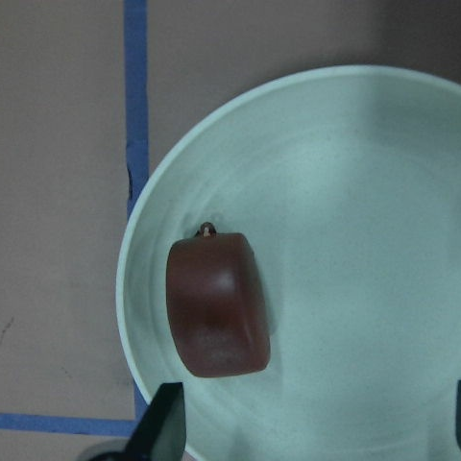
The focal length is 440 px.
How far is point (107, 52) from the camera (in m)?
0.19
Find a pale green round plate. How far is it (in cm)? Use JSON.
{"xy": [411, 223], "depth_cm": 20.0}
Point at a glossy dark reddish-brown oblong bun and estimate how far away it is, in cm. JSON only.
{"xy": [213, 283], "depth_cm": 17.2}
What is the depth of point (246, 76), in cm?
19.1
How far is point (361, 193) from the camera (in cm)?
19.8
